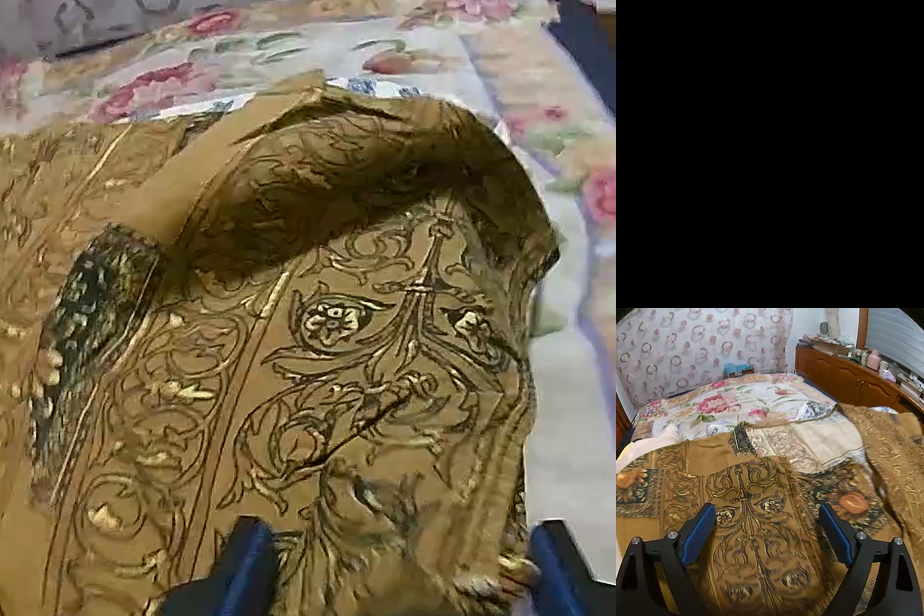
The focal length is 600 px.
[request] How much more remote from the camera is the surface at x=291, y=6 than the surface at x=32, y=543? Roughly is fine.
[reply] Roughly 1.10 m farther from the camera.
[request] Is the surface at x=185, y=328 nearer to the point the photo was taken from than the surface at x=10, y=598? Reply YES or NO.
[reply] NO
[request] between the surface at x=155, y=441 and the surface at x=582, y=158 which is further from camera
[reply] I think the surface at x=582, y=158.
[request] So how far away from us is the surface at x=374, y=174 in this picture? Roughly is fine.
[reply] 0.16 m.
